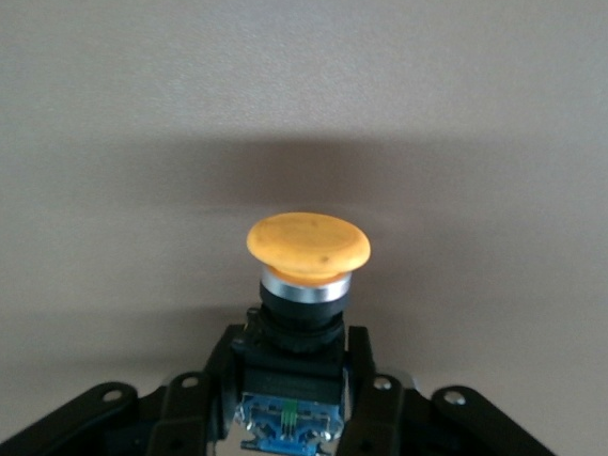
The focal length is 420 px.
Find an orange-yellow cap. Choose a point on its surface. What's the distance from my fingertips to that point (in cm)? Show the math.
Where the fingertips would meet: pixel (299, 351), depth ≈ 16.4 cm
Orange-yellow cap: pixel (308, 248), depth ≈ 12.8 cm
Ahead = object depth - fingertip depth = 12.8 - 16.4 = -3.6 cm
Right of the fingertips ≈ 0.5 cm
Down from the fingertips ≈ -4.5 cm
Distance = sqrt(ahead^2 + right^2 + down^2) = sqrt((-3.6)^2 + 0.5^2 + (-4.5)^2) = 5.8 cm
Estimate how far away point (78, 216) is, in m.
0.168
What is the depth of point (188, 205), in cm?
17.0
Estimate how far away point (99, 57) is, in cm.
15.7
